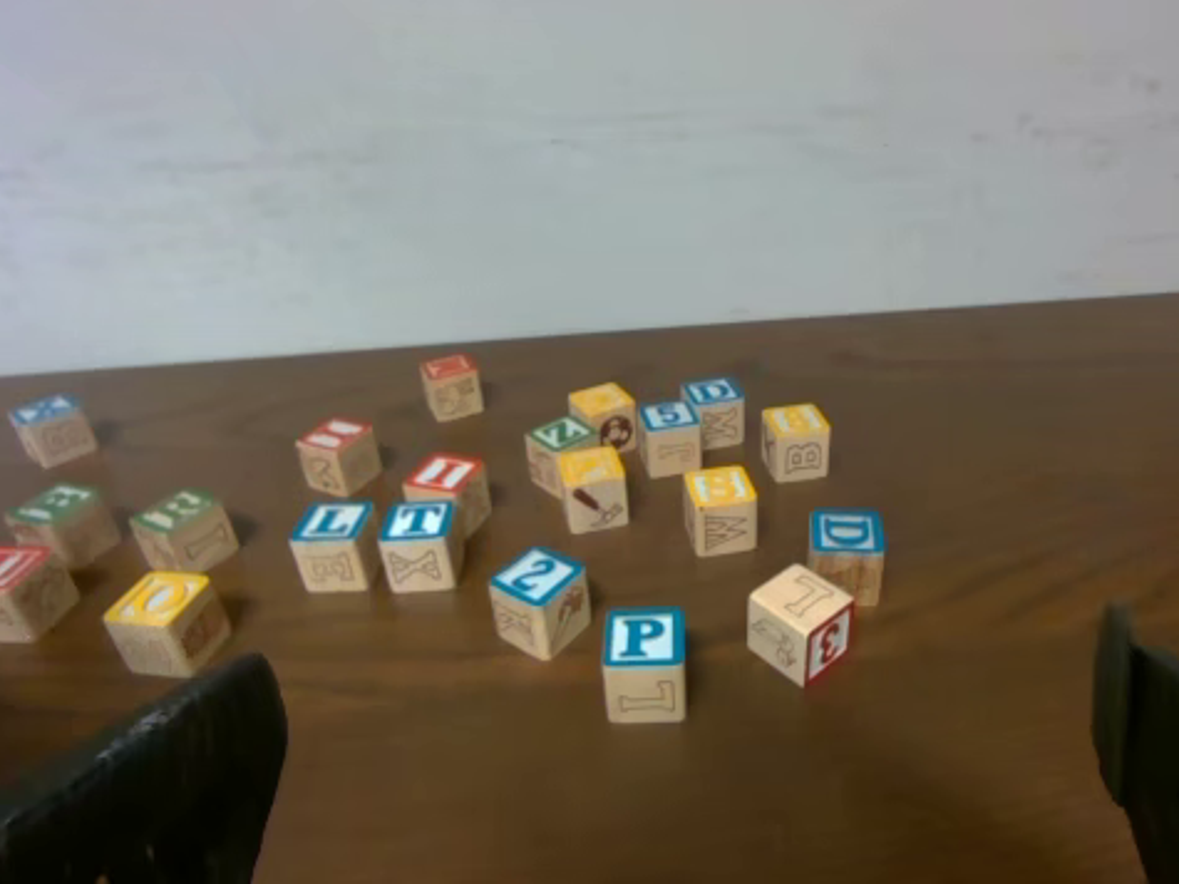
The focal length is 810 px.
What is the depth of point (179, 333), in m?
0.59
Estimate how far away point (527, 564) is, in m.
0.34
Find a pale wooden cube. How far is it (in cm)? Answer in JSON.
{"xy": [170, 624], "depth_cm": 31.3}
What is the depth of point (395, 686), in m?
0.32
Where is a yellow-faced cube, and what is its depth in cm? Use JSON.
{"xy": [721, 490], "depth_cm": 38.1}
